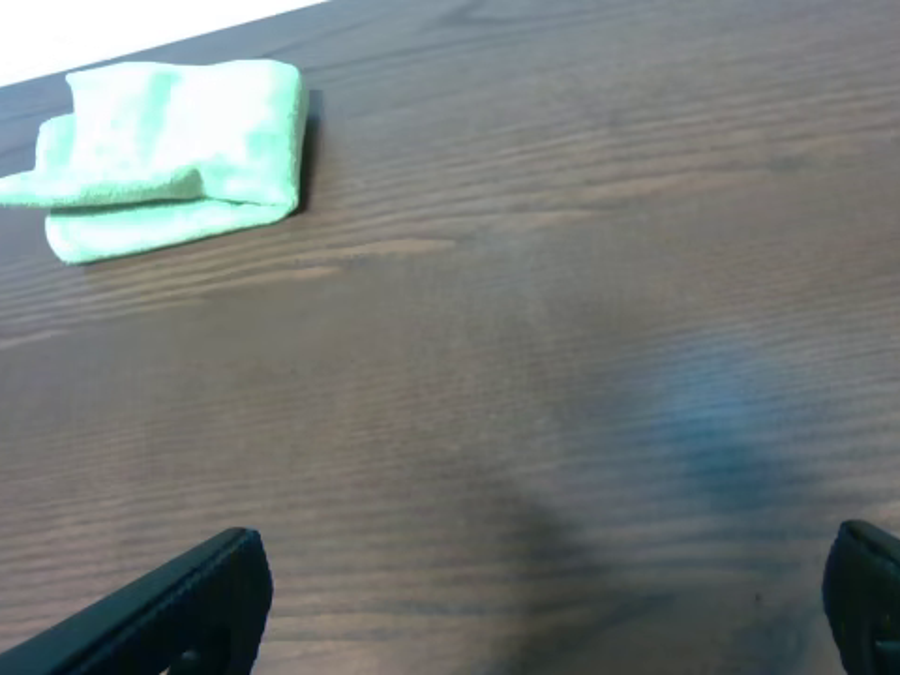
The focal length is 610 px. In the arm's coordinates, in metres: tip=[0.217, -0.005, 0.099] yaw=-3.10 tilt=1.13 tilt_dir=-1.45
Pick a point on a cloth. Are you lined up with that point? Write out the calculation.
Cloth: pixel (169, 158)
Where the gripper would land if lowered straight down: below the image
Offset right in the image ≈ -0.223 m
Offset up in the image ≈ 0.260 m
Image right, in the arm's axes = (cos(yaw), sin(yaw)) = (cos(-3.10), sin(-3.10)) = (-0.999, -0.042)
Image up, in the arm's axes = (-sin(yaw), cos(yaw)) = (0.042, -0.999)
Move = offset right × image right + offset up × image up = -0.223 × (-0.999, -0.042) + 0.260 × (0.042, -0.999) = (0.234, -0.250) m
Target = tip + move = (0.217, -0.005) + (0.234, -0.250) = (0.451, -0.255) m
Distance to move = √(0.234² + (-0.250)²) = 0.342 m
Lined up (within 0.02 m)? 0.342 ≥ 0.02, so no
